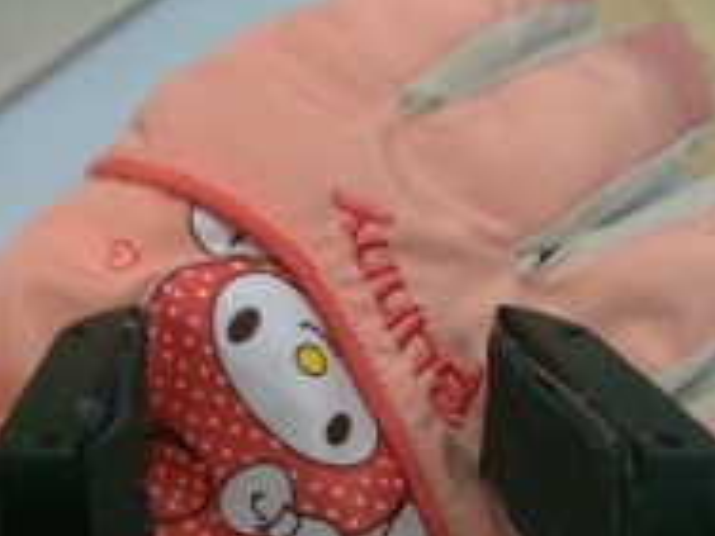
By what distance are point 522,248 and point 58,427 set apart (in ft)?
0.229

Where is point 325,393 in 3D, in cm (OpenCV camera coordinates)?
(-0.4, 1.4, 8.9)

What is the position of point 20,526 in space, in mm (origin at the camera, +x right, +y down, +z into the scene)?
(-28, 22, 65)

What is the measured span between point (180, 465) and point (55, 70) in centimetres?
13.5

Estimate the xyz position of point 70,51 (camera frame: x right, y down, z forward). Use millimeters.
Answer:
(-68, -51, 191)

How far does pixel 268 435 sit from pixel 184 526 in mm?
13

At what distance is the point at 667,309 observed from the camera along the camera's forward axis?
117 mm

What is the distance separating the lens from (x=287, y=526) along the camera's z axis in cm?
8.5

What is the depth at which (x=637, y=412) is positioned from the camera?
7.7cm

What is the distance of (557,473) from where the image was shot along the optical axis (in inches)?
3.19

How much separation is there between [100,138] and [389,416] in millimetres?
119

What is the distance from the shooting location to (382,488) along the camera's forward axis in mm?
88

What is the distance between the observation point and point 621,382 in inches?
3.23

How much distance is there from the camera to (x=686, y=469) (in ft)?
0.231

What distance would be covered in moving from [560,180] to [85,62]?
0.402 feet

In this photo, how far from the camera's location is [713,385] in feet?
0.395

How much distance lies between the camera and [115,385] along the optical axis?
76mm

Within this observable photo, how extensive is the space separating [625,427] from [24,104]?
0.515ft
